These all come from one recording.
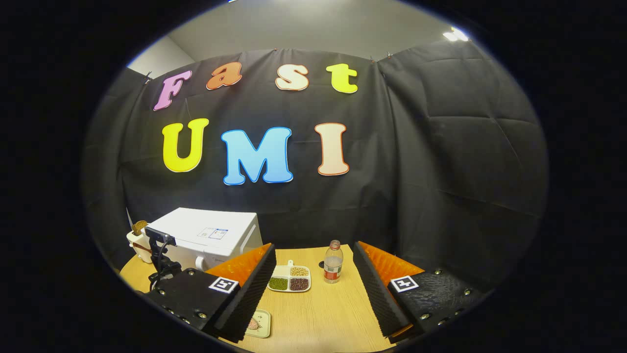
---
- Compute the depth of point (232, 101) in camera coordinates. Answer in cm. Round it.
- Somewhere near 61cm.
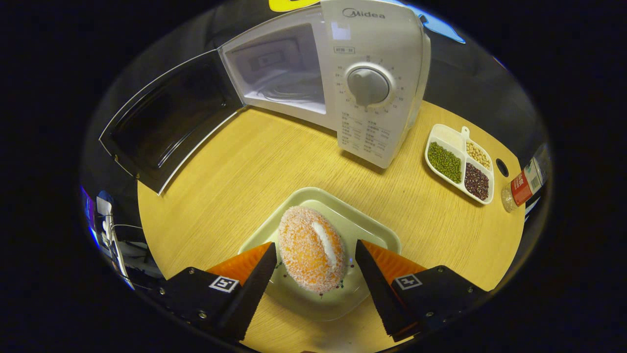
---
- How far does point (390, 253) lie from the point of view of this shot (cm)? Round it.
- Maybe 11cm.
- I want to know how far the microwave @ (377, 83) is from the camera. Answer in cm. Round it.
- Close to 10cm.
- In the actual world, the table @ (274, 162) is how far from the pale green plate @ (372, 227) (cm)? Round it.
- I'd say 18cm.
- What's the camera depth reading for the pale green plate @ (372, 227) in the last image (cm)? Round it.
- I'd say 18cm.
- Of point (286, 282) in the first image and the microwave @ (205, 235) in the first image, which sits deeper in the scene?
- It's point (286, 282) in the first image.
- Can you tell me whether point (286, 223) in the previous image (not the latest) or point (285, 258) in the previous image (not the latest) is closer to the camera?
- Point (285, 258) in the previous image (not the latest) is nearer the lens.
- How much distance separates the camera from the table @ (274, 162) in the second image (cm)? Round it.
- It's 25cm away.
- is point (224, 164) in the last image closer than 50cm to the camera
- yes
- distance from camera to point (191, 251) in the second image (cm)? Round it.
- It's about 18cm away.
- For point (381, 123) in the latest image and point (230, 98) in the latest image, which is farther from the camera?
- That's point (230, 98) in the latest image.
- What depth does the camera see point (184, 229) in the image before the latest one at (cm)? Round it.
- About 36cm.
